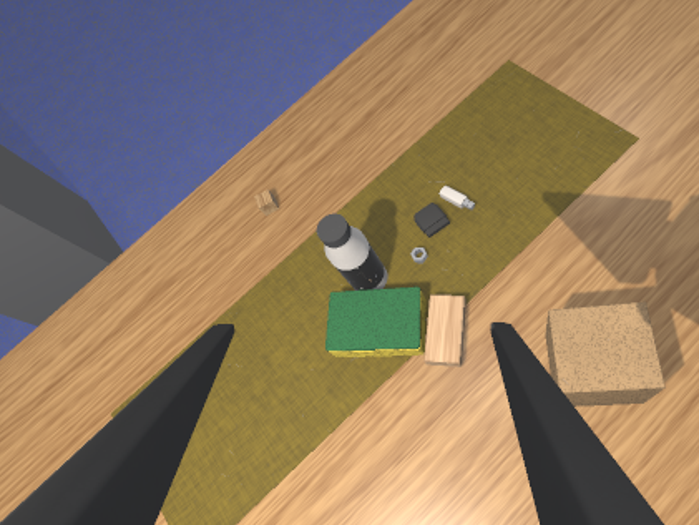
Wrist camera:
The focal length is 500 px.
[INFO] less depth (the box located at (603,354) vs the plug located at (430,220)): the box
[INFO] Euclidean the cube located at (266,201)–the box located at (603,354): 43.2 cm
[INFO] camera-to-sponge located at (376,323) distance: 51.7 cm
[INFO] camera-to-bottle located at (351,253) distance: 48.6 cm
[INFO] the block located at (445,331) depth value: 50.4 cm
[INFO] the surface at (228,37) camera depth: 215.1 cm
[INFO] the cube located at (266,201) distance to camera: 64.7 cm
[INFO] the surface at (405,196) range from camera: 60.8 cm
